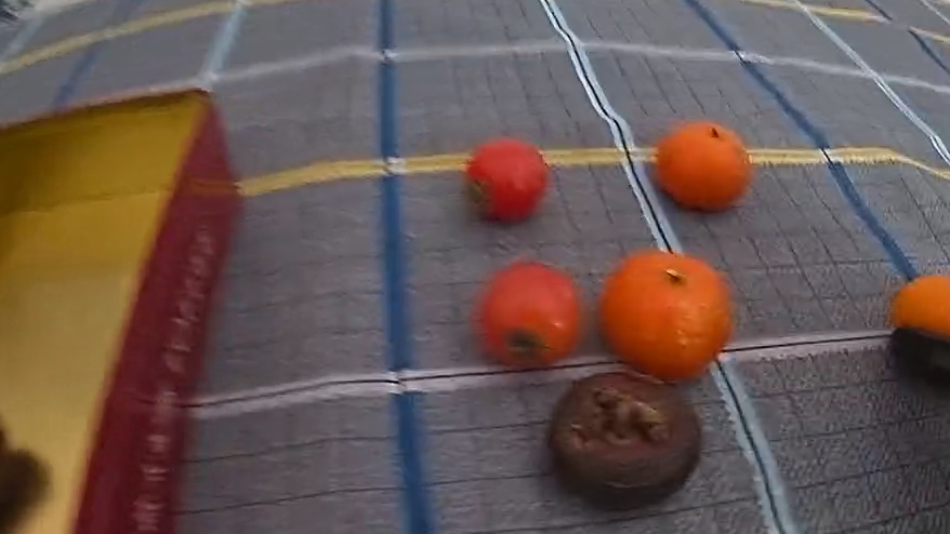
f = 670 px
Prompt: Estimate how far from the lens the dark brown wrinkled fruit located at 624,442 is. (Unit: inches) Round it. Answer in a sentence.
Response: Along the camera's viewing axis, the dark brown wrinkled fruit located at 624,442 is 7in out.

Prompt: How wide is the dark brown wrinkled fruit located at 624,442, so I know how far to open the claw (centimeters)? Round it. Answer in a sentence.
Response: The physical width of the dark brown wrinkled fruit located at 624,442 comes out to 4cm.

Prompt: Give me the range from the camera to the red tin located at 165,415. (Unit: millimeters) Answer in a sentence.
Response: Seen from the camera, the red tin located at 165,415 lies at a depth of 165mm.

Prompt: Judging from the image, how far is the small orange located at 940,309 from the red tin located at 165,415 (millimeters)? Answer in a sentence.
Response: In the real scene, the small orange located at 940,309 and the red tin located at 165,415 are separated by 249mm, point to point.

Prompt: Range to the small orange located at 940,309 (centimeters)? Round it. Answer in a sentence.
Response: The small orange located at 940,309 has a depth from the camera of 20cm.

